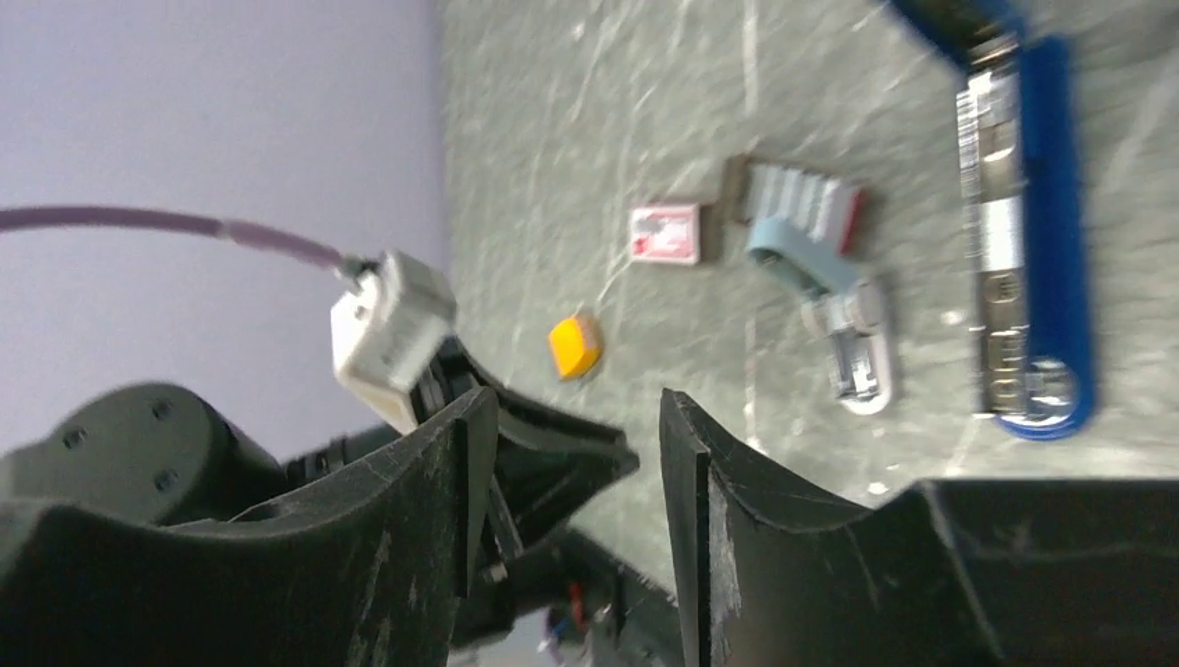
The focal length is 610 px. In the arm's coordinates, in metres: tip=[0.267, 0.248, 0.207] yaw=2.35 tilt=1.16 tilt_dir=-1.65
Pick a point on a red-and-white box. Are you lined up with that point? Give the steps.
Red-and-white box: pixel (665, 223)
Where the gripper would land if lowered straight down: (971, 346)
Error right in the image ~ -0.184 m
Error up in the image ~ 0.064 m
Image right, in the arm's axes = (cos(yaw), sin(yaw)) = (cos(2.35), sin(2.35)) = (-0.703, 0.711)
Image up, in the arm's axes = (-sin(yaw), cos(yaw)) = (-0.711, -0.703)
Move = error right * image right + error up * image up = -0.184 * (-0.703, 0.711) + 0.064 * (-0.711, -0.703) = (0.084, -0.176) m
Goal = tip + move = (0.267, 0.248) + (0.084, -0.176) = (0.351, 0.072) m
Length of the move = sqrt(0.084**2 + (-0.176)**2) = 0.195 m
Lined up (within 0.02 m)? 0.195 >= 0.02, so no
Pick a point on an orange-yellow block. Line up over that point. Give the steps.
Orange-yellow block: pixel (574, 341)
Where the gripper would land if lowered straight down: (971, 346)
Error right in the image ~ -0.298 m
Error up in the image ~ -0.025 m
Image right, in the arm's axes = (cos(yaw), sin(yaw)) = (cos(2.35), sin(2.35)) = (-0.703, 0.711)
Image up, in the arm's axes = (-sin(yaw), cos(yaw)) = (-0.711, -0.703)
Move = error right * image right + error up * image up = -0.298 * (-0.703, 0.711) + (-0.025) * (-0.711, -0.703) = (0.227, -0.194) m
Goal = tip + move = (0.267, 0.248) + (0.227, -0.194) = (0.494, 0.054) m
Length of the move = sqrt(0.227**2 + (-0.194)**2) = 0.299 m
Lined up to begin with (within 0.02 m)? 0.299 >= 0.02, so no
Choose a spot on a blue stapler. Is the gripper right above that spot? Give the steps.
Blue stapler: pixel (1017, 131)
Where the gripper would land if lowered straight down: (971, 346)
Error right in the image ~ 0.026 m
Error up in the image ~ 0.083 m
Image right, in the arm's axes = (cos(yaw), sin(yaw)) = (cos(2.35), sin(2.35)) = (-0.703, 0.711)
Image up, in the arm's axes = (-sin(yaw), cos(yaw)) = (-0.711, -0.703)
Move = error right * image right + error up * image up = 0.026 * (-0.703, 0.711) + 0.083 * (-0.711, -0.703) = (-0.077, -0.040) m
Goal = tip + move = (0.267, 0.248) + (-0.077, -0.040) = (0.190, 0.208) m
Length of the move = sqrt((-0.077)**2 + (-0.040)**2) = 0.087 m
Lined up (within 0.02 m)? 0.087 >= 0.02, so no
